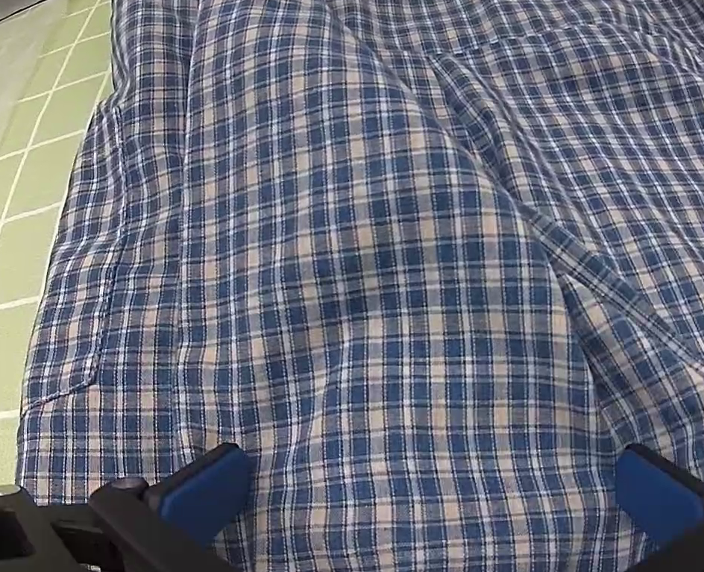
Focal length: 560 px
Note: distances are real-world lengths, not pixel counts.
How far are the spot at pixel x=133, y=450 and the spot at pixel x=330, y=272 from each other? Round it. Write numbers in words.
eight centimetres
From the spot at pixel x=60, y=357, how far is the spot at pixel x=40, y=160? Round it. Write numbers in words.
thirteen centimetres
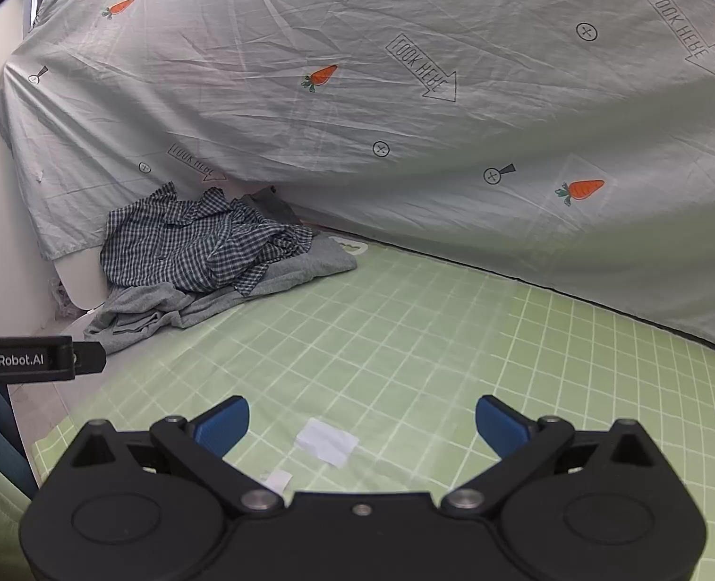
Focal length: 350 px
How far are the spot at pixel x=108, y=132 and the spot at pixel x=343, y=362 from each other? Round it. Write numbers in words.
sixty-two centimetres
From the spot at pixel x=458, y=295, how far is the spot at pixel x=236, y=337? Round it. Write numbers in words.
thirty-three centimetres
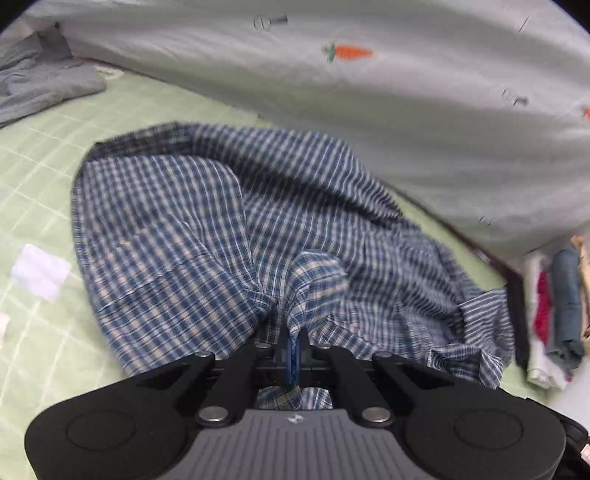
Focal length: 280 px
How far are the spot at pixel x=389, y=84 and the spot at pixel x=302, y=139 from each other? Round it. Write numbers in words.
twenty-one centimetres
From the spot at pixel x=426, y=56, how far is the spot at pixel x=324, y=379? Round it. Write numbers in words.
forty-five centimetres
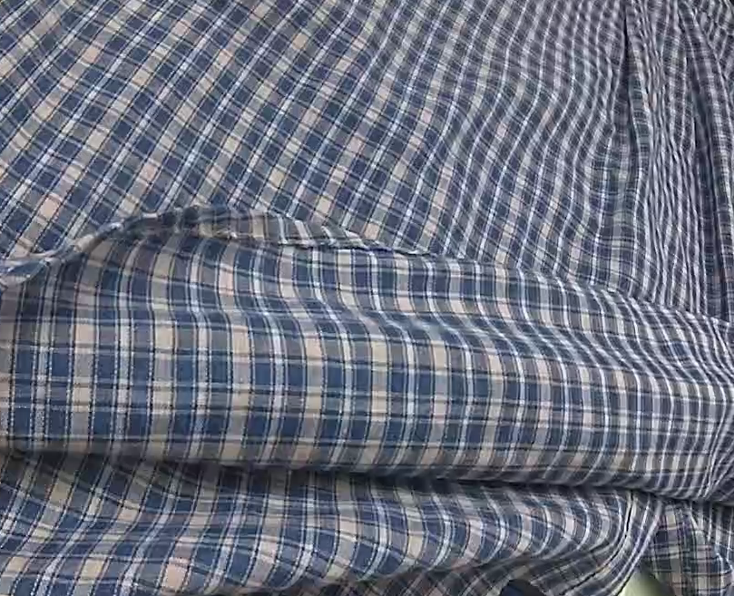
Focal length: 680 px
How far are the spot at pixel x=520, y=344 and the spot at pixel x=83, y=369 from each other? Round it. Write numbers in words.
twelve centimetres
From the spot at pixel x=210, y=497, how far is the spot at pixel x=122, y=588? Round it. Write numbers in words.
three centimetres
